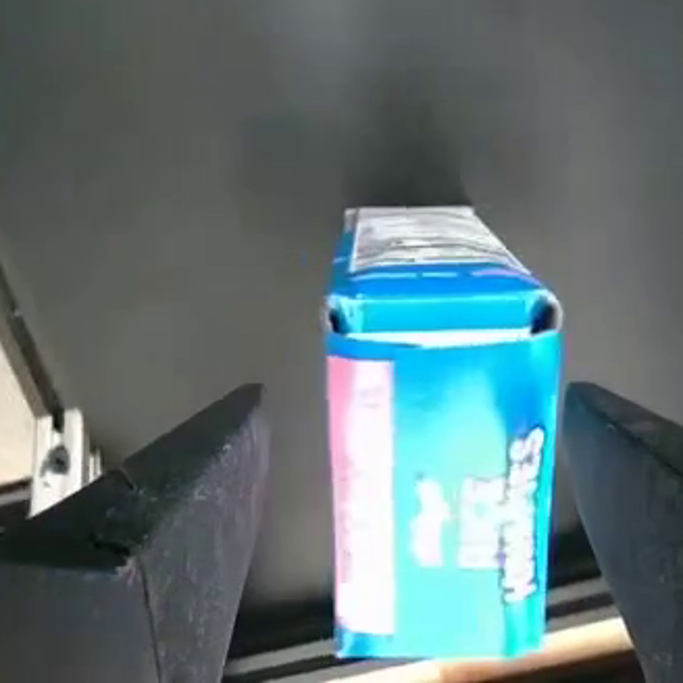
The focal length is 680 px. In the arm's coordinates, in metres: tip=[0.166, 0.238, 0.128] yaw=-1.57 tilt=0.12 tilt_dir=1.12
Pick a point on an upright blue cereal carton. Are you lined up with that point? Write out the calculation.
Upright blue cereal carton: pixel (444, 452)
Where the gripper would land: (436, 411)
Offset right in the image ≈ 0.001 m
Offset up in the image ≈ -0.008 m
Image right, in the arm's axes = (cos(yaw), sin(yaw)) = (cos(-1.57), sin(-1.57)) = (0.001, -1.000)
Image up, in the arm's axes = (-sin(yaw), cos(yaw)) = (1.000, 0.001)
Move = offset right × image right + offset up × image up = 0.001 × (0.001, -1.000) + (-0.008) × (1.000, 0.001) = (-0.008, -0.001) m
New position = tip + move = (0.166, 0.238) + (-0.008, -0.001) = (0.158, 0.237) m
Length of the move = √((-0.008)² + (-0.001)²) = 0.008 m
Lined up (within 0.02 m)? 0.008 < 0.02, so yes
